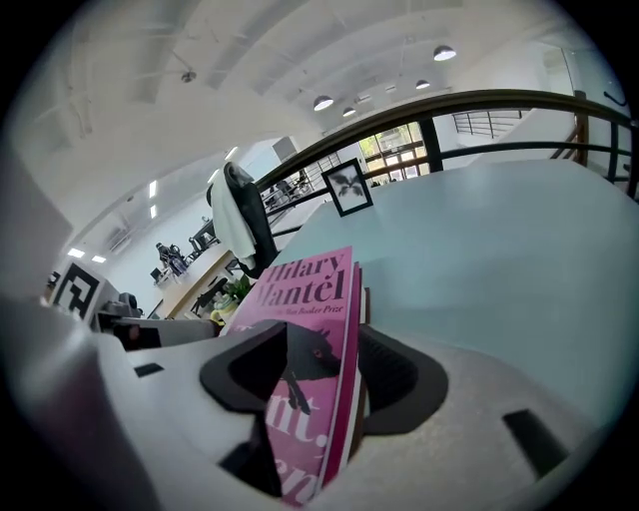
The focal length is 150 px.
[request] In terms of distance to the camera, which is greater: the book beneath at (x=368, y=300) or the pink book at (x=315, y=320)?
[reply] book beneath
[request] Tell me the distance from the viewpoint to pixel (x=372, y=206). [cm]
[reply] 45.0
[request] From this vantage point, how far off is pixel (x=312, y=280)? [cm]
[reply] 14.7
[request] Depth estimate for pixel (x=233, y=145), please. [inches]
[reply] 104.5
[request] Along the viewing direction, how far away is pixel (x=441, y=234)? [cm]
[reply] 23.5
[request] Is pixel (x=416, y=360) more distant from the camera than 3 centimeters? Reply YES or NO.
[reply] YES.
